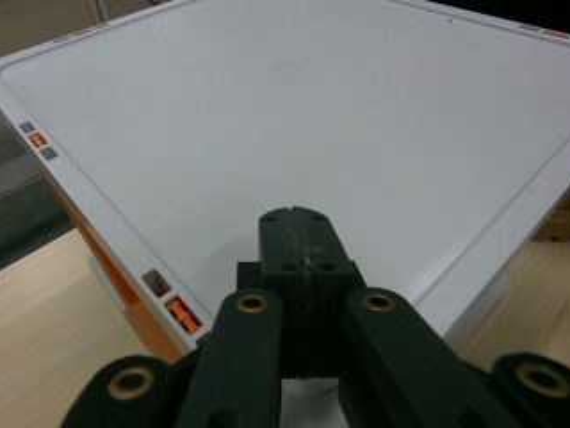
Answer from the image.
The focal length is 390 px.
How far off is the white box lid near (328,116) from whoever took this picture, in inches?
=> The white box lid near (328,116) sits about 6.5 in away.
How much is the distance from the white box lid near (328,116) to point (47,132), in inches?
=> It's about 4.8 in.
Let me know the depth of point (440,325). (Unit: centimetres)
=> The depth is 8.5 cm.
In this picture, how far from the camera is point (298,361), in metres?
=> Around 0.079 m.
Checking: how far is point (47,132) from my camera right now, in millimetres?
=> I'd estimate 160 mm.
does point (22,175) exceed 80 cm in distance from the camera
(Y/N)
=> Y
